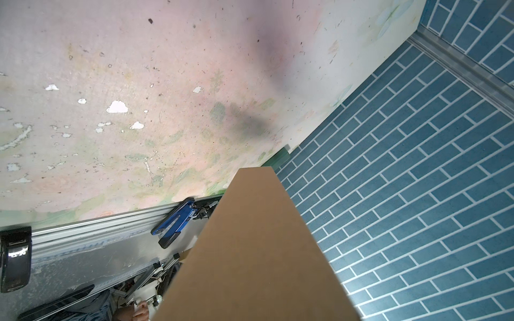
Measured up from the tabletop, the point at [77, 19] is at 0.0 inches.
